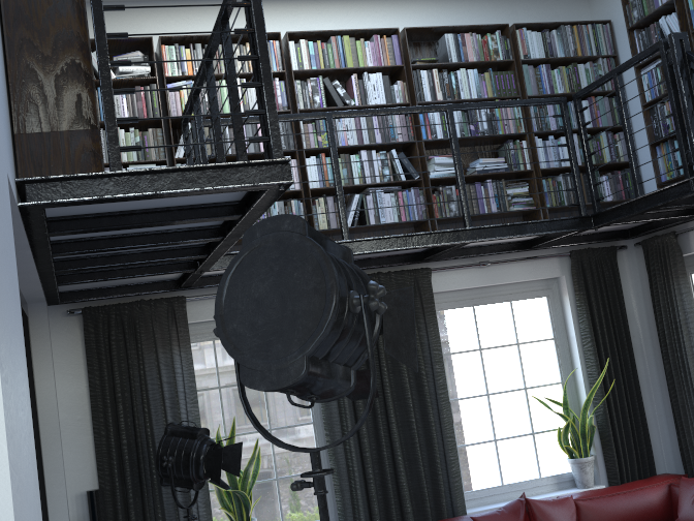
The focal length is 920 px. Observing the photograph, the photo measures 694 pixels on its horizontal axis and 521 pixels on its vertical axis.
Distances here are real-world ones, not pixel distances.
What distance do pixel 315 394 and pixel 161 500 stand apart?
4.32 meters

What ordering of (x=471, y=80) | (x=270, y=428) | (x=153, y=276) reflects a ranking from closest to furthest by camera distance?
1. (x=153, y=276)
2. (x=270, y=428)
3. (x=471, y=80)

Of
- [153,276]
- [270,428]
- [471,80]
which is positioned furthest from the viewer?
[471,80]

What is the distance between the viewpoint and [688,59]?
17.1 ft

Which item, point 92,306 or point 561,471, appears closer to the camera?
point 92,306

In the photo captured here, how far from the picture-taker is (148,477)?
5953 mm

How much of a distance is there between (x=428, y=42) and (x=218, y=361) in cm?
292

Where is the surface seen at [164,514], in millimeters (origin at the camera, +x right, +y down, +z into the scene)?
(-1187, 1650, 5947)

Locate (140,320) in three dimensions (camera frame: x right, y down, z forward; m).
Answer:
(-1.37, 0.40, 6.08)

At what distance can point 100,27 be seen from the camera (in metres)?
3.19

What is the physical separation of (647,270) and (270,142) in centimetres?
457

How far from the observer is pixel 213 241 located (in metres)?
4.41

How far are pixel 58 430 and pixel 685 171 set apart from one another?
13.3ft

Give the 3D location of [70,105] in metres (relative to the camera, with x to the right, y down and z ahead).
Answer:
(-0.97, -0.54, 3.19)

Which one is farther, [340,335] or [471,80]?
[471,80]

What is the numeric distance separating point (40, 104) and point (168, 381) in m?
3.19

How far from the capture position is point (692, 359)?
6644mm

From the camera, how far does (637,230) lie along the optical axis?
283 inches

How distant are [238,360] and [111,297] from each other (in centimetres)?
435

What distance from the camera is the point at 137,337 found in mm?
6030

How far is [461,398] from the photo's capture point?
6867mm

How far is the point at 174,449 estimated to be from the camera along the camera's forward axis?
17.5 feet
